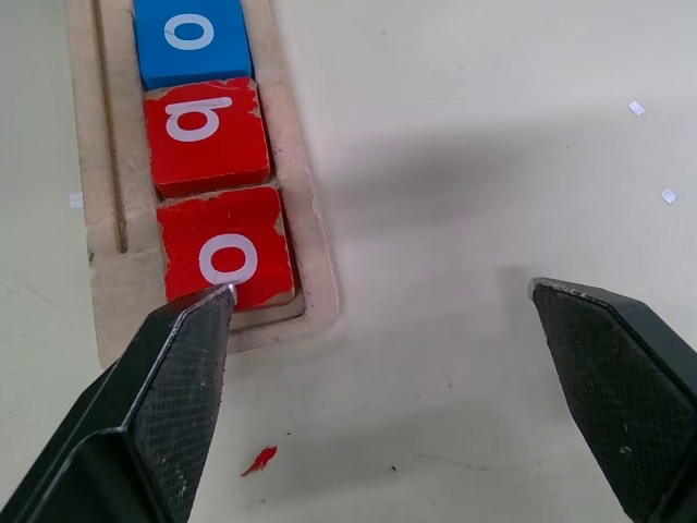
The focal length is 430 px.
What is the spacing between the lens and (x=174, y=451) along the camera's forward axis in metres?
0.065

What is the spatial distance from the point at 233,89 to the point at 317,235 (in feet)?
0.162

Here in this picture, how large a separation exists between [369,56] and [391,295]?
84 millimetres

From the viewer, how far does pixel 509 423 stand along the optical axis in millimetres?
115

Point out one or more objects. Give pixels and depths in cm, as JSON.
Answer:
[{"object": "small red chip", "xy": [260, 459], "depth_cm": 10.8}]

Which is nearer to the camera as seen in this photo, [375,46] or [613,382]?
[613,382]

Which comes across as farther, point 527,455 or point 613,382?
point 527,455

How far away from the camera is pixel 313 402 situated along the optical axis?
0.371 feet

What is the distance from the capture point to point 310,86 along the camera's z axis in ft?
0.467

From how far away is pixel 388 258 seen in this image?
12.6cm

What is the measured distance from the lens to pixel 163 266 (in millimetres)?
112

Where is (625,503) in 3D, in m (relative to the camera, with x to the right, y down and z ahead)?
(0.047, 0.040, 0.071)

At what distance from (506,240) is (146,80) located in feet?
0.382

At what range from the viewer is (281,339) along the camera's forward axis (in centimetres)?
11.4

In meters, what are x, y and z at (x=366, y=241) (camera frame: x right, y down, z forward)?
(0.007, -0.006, 0.128)

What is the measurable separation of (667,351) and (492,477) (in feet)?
0.207

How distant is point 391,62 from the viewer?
0.483ft

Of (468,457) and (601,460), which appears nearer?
(601,460)
